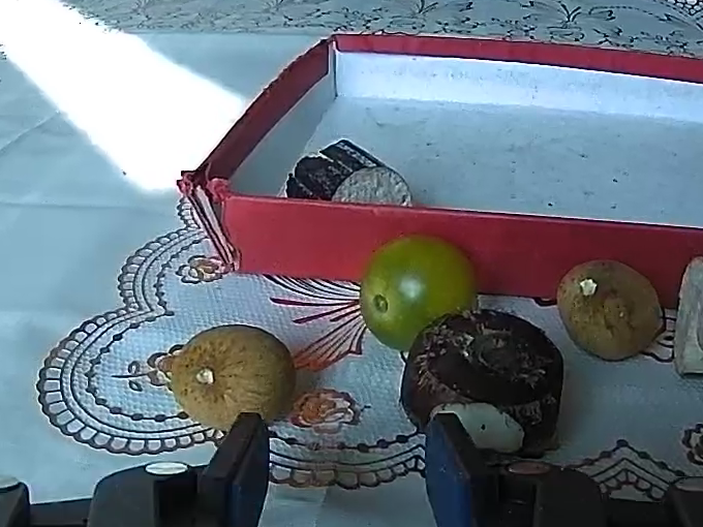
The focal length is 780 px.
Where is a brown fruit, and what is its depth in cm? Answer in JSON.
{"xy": [237, 368], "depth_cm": 18.1}
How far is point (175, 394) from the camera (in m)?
0.19
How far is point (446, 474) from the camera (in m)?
0.12
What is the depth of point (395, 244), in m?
0.21
